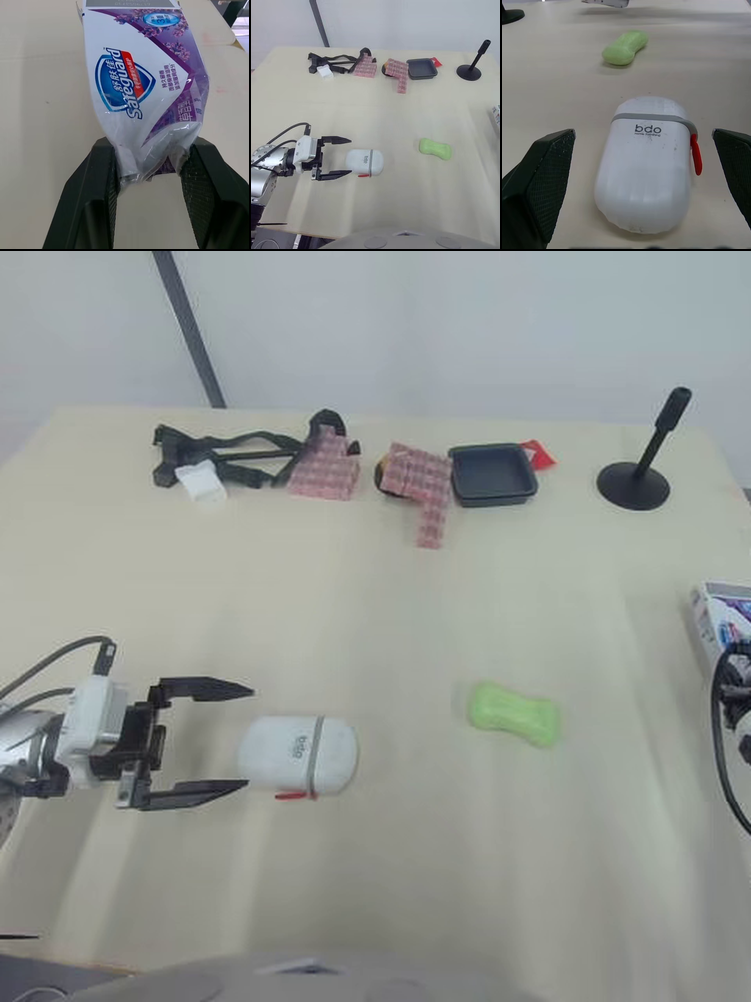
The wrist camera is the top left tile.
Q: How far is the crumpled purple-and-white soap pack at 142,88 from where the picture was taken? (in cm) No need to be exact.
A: 9
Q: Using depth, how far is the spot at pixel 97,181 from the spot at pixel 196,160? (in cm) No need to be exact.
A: 4
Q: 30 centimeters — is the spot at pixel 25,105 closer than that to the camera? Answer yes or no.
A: yes
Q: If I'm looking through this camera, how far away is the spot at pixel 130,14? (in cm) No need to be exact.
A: 11
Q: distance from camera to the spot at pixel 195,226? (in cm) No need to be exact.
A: 7
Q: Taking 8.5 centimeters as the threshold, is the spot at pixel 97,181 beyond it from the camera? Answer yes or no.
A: no
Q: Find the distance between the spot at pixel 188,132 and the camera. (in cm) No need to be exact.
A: 8
